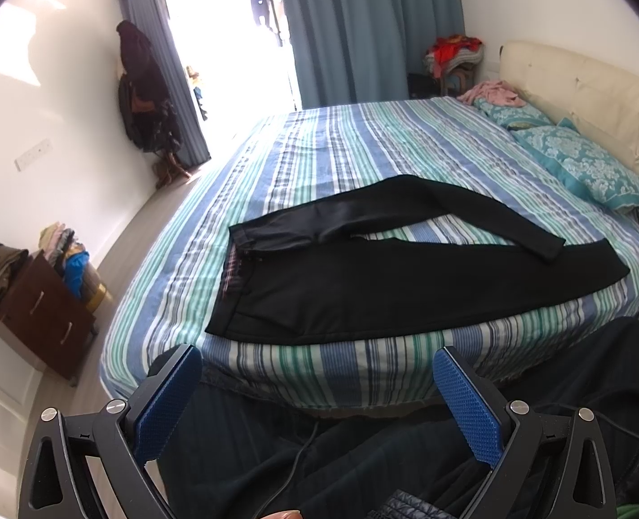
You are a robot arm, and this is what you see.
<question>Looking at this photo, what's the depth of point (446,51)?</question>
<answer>172 cm</answer>
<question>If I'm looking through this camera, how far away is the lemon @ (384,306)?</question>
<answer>no lemon in this image</answer>
